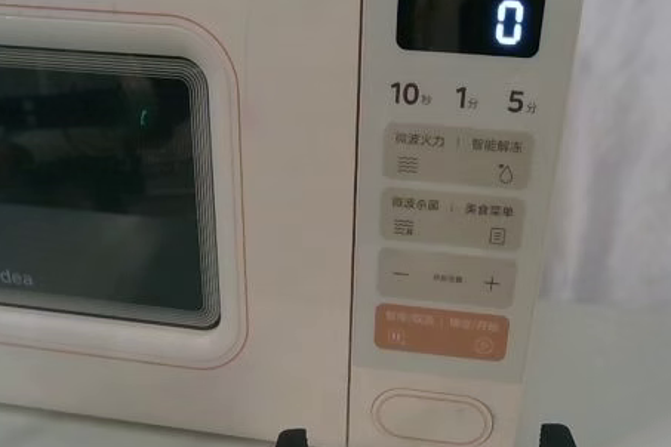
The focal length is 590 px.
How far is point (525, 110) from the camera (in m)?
0.219
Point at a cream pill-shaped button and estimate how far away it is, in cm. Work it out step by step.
Location: (442, 418)
Edges: (372, 410), (491, 424)
Size in pixels = sqrt((491 - 372)^2 + (424 - 410)^2) = 120 px
Actual size: about 5.6 cm
Distance = focal length * actual size / size in pixels = 590 * 5.6 / 120 = 27.5 cm
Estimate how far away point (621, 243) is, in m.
0.534
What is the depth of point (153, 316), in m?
0.281
